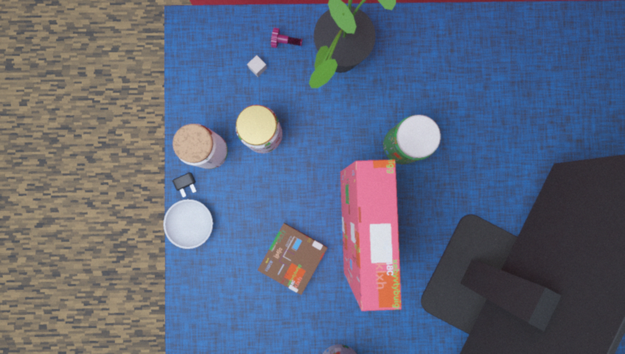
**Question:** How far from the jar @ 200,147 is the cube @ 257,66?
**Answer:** 0.227m

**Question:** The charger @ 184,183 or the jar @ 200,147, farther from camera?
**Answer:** the charger

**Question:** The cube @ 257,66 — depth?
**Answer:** 0.870m

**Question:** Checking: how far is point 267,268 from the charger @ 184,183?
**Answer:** 0.238m

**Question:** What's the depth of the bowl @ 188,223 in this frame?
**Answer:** 0.878m

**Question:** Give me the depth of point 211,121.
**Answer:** 0.891m

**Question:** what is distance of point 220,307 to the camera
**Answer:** 0.876m

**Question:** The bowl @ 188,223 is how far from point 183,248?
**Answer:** 0.052m

